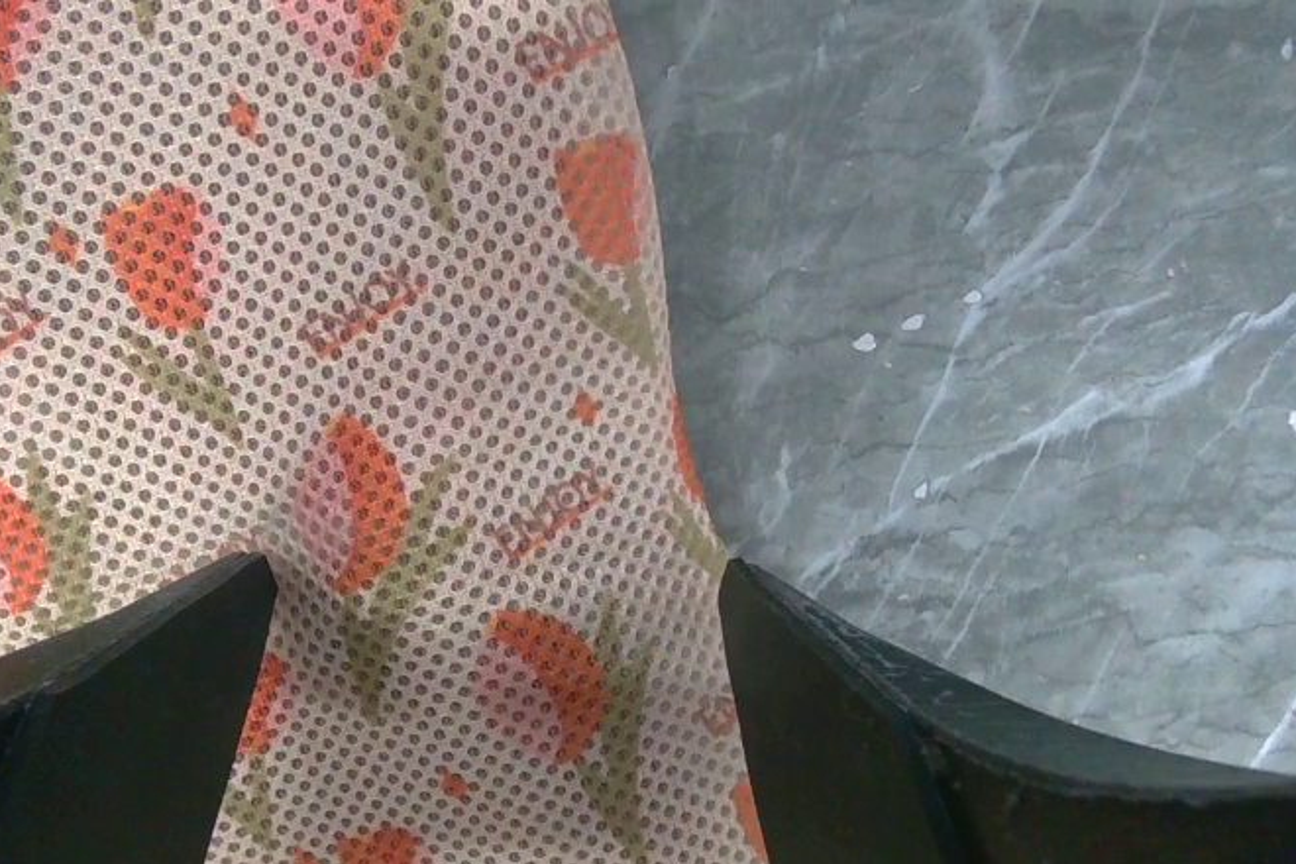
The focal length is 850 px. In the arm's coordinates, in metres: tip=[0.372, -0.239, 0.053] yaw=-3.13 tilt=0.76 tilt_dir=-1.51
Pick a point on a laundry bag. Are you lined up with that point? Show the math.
Laundry bag: at (346, 374)
Spot straight below the gripper: (493, 575)
Error right in the picture ≈ -0.024 m
Error up in the picture ≈ 0.035 m
Picture right, in the arm's axes = (cos(yaw), sin(yaw)) = (cos(-3.13), sin(-3.13)) = (-1.000, -0.012)
Picture up, in the arm's axes = (-sin(yaw), cos(yaw)) = (0.012, -1.000)
Move = error right × picture right + error up × picture up = -0.024 × (-1.000, -0.012) + 0.035 × (0.012, -1.000) = (0.024, -0.035) m
Goal = tip + move = (0.372, -0.239) + (0.024, -0.035) = (0.396, -0.274) m
Length of the move = √(0.024² + (-0.035)²) = 0.042 m
Lined up (within 0.02 m)? 0.042 ≥ 0.02, so no
